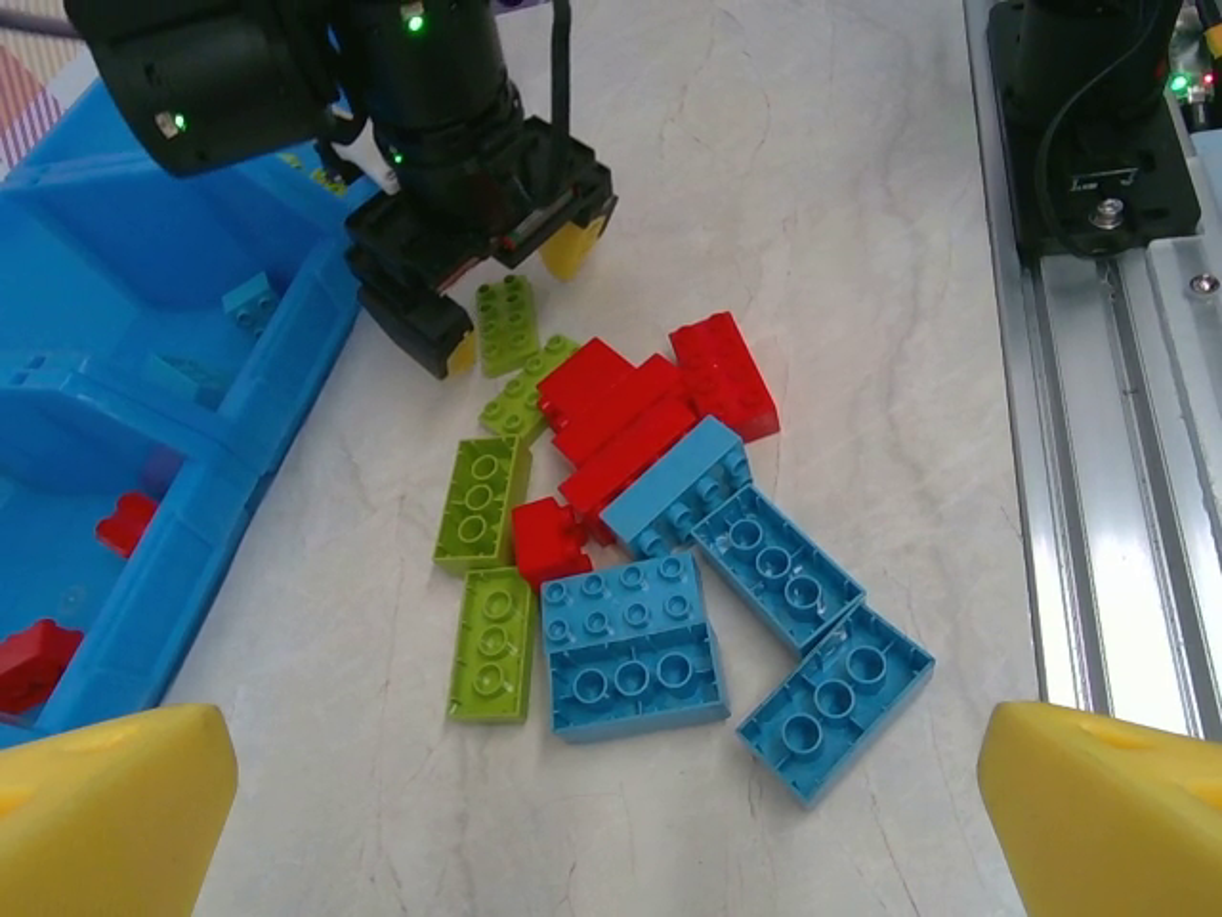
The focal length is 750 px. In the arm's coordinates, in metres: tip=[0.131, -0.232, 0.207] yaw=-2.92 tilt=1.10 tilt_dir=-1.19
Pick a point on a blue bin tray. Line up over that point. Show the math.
Blue bin tray: pixel (172, 459)
Where the gripper would land: (784, 894)
Error right in the image ≈ -0.258 m
Error up in the image ≈ 0.187 m
Image right, in the arm's axes = (cos(yaw), sin(yaw)) = (cos(-2.92), sin(-2.92)) = (-0.976, -0.220)
Image up, in the arm's axes = (-sin(yaw), cos(yaw)) = (0.220, -0.976)
Move = error right × image right + error up × image up = -0.258 × (-0.976, -0.220) + 0.187 × (0.220, -0.976) = (0.293, -0.126) m
New position = tip + move = (0.131, -0.232) + (0.293, -0.126) = (0.424, -0.358) m
Distance to move = √(0.293² + (-0.126)²) = 0.319 m
Already lined up (within 0.02 m)? 0.319 ≥ 0.02, so no
